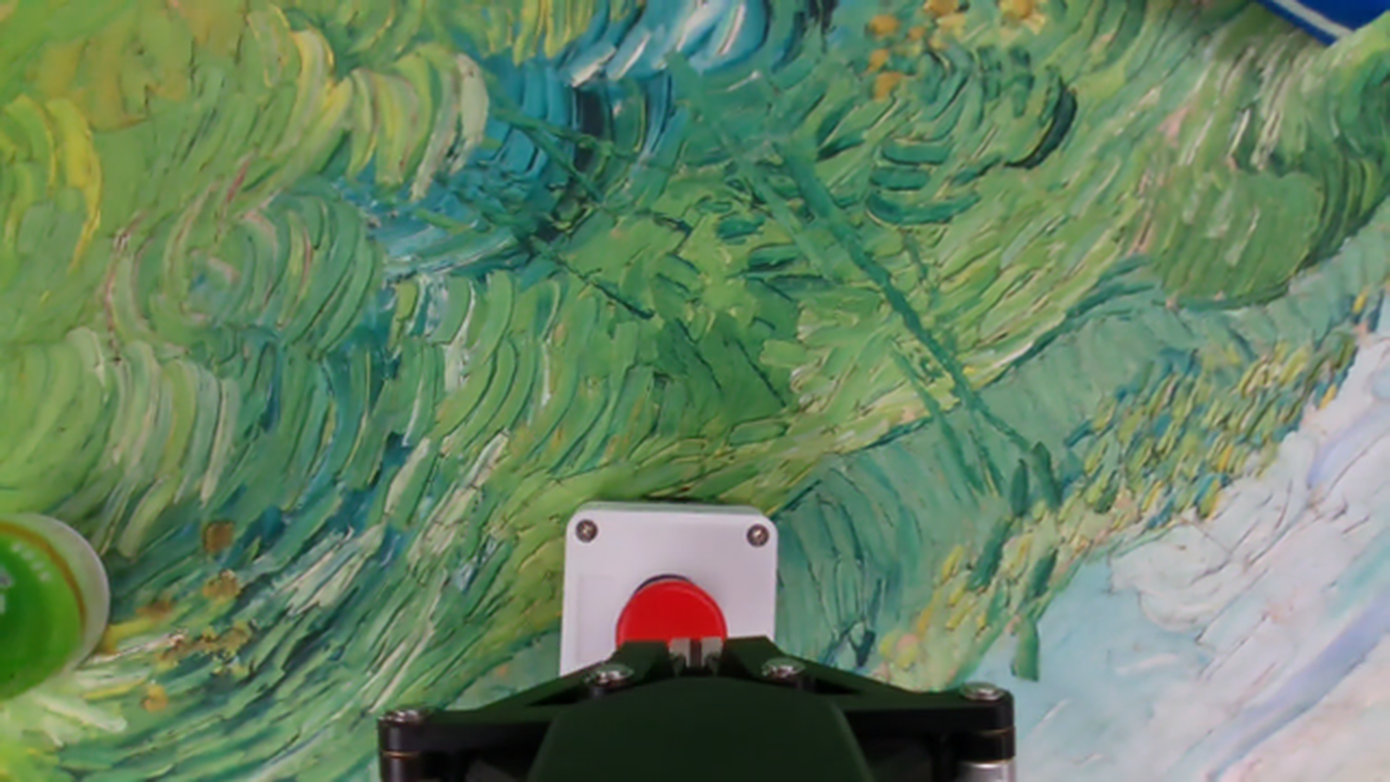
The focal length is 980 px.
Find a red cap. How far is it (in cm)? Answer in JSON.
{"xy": [674, 609], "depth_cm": 30.3}
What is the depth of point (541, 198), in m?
0.40
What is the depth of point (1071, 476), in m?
0.41
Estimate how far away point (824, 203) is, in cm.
40.3
